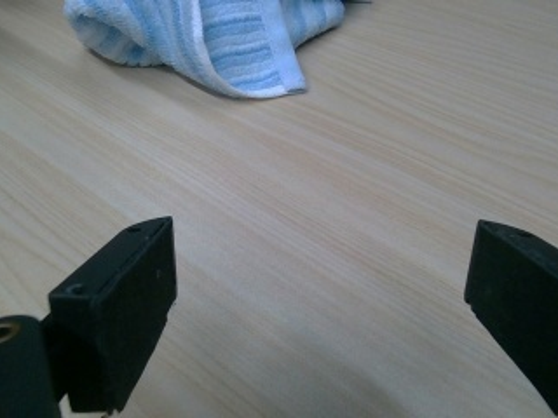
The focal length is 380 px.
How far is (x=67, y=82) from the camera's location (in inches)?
8.68

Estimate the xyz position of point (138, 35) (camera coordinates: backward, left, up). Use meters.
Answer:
(-0.211, 0.078, 0.097)

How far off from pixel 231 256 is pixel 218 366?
1.69 inches

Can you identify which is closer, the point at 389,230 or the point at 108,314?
the point at 108,314

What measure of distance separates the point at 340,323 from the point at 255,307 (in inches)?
1.25

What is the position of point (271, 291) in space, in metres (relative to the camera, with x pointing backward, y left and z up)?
(-0.145, 0.003, -0.032)

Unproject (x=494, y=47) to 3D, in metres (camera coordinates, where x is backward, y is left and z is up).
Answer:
(-0.285, -0.164, 0.123)

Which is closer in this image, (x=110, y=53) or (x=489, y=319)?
(x=489, y=319)

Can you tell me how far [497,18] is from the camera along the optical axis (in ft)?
1.047

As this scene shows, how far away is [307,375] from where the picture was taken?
0.126 metres

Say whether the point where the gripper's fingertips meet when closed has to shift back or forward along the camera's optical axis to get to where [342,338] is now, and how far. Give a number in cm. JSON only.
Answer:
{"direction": "forward", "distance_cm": 2.2}

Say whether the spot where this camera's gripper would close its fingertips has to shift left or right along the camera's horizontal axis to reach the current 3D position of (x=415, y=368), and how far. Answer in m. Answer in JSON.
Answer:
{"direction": "right", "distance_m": 0.037}

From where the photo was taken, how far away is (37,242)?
5.98 inches

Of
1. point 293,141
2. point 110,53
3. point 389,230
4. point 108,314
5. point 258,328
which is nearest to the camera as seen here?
point 108,314

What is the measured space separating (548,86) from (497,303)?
0.242 m

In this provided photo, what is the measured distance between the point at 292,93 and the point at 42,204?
144 mm

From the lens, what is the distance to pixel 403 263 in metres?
0.156

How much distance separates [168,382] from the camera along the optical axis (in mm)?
122

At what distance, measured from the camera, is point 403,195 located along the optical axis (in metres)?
0.180

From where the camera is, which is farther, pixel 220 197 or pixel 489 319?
pixel 220 197

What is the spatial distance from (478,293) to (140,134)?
17.0cm

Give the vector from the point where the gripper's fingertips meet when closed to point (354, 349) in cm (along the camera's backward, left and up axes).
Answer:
(-2.0, -1.6, -4.3)

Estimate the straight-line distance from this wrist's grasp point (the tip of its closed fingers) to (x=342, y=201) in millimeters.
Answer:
67

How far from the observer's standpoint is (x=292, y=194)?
0.580ft

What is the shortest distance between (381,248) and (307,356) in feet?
0.185

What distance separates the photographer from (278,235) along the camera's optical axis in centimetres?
16.1

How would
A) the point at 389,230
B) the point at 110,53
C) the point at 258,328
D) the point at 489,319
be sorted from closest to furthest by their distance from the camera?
the point at 489,319, the point at 258,328, the point at 389,230, the point at 110,53
